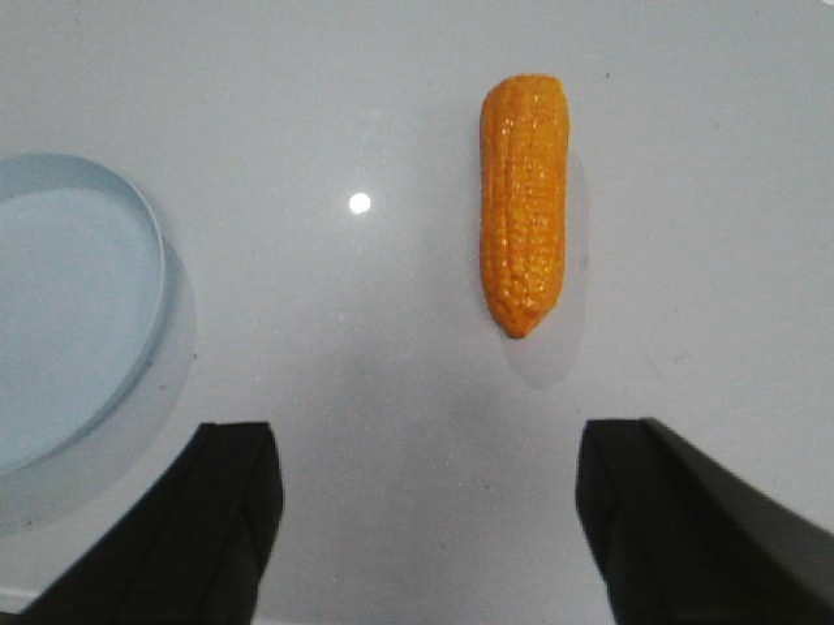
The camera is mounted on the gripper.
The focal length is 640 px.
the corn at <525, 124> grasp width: 4cm
